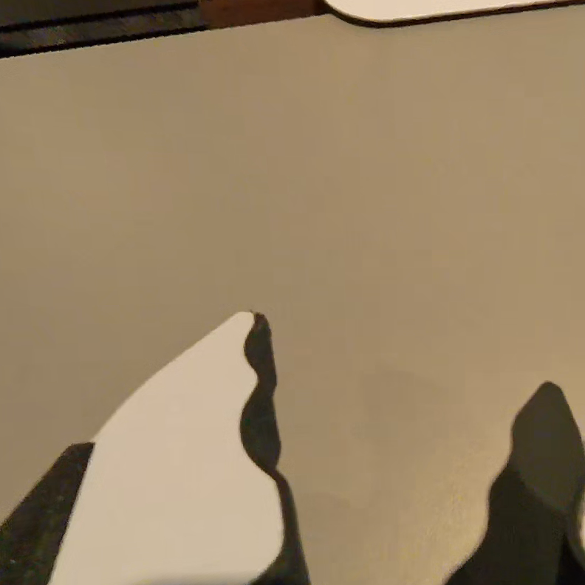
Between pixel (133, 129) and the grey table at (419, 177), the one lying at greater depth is pixel (133, 129).
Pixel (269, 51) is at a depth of 26.0 centimeters.
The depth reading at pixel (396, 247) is 19.6 centimeters.
